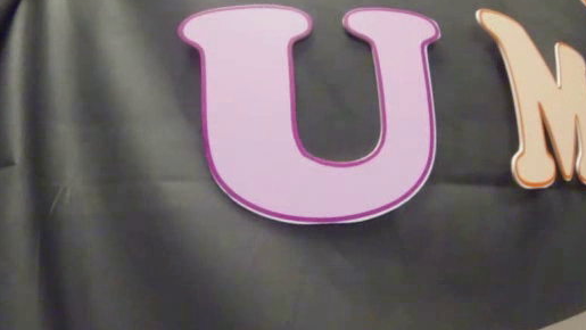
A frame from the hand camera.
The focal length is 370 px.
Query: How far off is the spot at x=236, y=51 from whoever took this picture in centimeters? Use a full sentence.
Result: The distance from the camera to the spot at x=236, y=51 is 40.6 centimeters.
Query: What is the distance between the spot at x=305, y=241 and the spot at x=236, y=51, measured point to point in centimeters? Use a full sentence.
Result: The vector from the spot at x=305, y=241 to the spot at x=236, y=51 has a length of 25.6 centimeters.
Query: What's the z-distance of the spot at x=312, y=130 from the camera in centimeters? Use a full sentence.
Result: The image puts the spot at x=312, y=130 at a depth of 41.0 centimeters.
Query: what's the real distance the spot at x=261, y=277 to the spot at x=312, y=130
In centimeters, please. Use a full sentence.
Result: From the spot at x=261, y=277 to the spot at x=312, y=130 it is 19.2 centimeters.
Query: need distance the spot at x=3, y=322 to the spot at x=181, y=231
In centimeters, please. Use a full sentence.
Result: The vector from the spot at x=3, y=322 to the spot at x=181, y=231 has a length of 23.5 centimeters.
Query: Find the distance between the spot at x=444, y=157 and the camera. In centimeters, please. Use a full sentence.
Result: The z-distance from the camera to the spot at x=444, y=157 is 42.0 centimeters.
